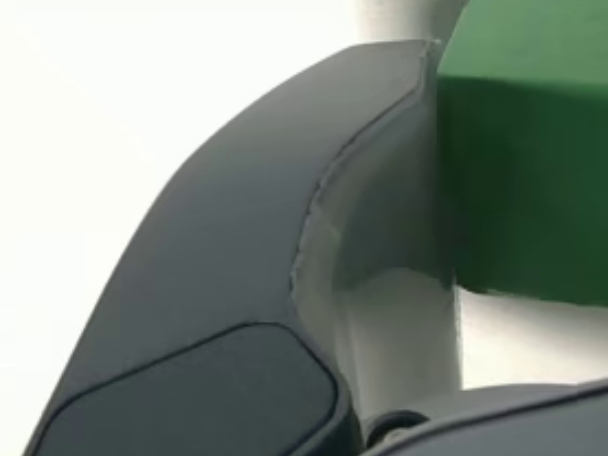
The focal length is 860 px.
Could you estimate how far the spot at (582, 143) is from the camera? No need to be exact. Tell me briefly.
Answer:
From the viewpoint of this photo, the spot at (582, 143) is 0.10 m away.
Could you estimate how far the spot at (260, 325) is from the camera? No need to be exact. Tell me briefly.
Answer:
From the viewpoint of this photo, the spot at (260, 325) is 0.08 m away.
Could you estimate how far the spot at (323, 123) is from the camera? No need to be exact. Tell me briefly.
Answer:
From the viewpoint of this photo, the spot at (323, 123) is 0.10 m away.
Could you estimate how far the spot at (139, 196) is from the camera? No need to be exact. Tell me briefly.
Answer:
From the viewpoint of this photo, the spot at (139, 196) is 0.20 m away.
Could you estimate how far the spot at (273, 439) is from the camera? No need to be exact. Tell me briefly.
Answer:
From the viewpoint of this photo, the spot at (273, 439) is 0.07 m away.
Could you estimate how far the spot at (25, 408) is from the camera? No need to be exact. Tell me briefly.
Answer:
From the viewpoint of this photo, the spot at (25, 408) is 0.29 m away.
